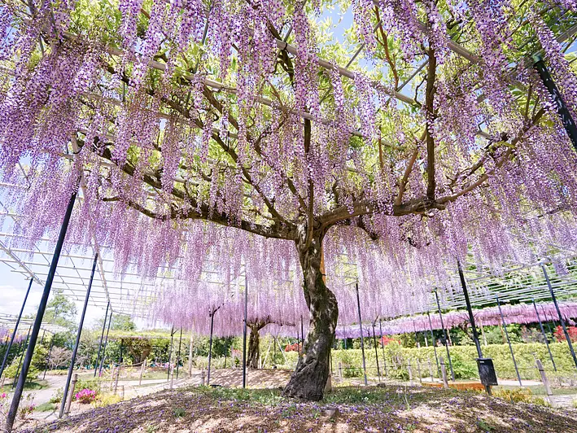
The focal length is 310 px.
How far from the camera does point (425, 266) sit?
839cm

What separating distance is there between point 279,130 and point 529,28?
2.86 meters

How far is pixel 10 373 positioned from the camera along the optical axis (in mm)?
14396

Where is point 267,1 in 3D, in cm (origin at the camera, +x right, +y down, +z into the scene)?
(-18, -178, 256)

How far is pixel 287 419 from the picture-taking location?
3.08 m

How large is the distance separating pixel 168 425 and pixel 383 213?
12.7ft

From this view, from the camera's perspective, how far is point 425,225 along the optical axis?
23.0 feet

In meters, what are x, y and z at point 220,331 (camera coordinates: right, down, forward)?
(-3.54, 5.94, 15.94)

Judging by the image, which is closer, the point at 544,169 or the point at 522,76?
the point at 522,76

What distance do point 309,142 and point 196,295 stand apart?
999 centimetres

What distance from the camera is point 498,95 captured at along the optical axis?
3.35 m

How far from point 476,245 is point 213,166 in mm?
6143

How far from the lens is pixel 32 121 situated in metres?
3.20

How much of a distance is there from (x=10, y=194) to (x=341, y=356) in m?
17.5

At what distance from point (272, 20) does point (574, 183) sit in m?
4.76

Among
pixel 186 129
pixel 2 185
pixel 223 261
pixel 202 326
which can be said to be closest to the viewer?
pixel 186 129

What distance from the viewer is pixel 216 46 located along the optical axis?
8.30 ft

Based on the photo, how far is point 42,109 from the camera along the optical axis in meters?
3.31

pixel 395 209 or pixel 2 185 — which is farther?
pixel 2 185

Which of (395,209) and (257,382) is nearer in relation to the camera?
(395,209)

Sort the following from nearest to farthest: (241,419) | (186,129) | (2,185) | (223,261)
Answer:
(241,419) < (186,129) < (2,185) < (223,261)

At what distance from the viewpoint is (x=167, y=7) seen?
2.57 meters

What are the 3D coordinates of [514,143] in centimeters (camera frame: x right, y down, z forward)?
(300, -97, 422)
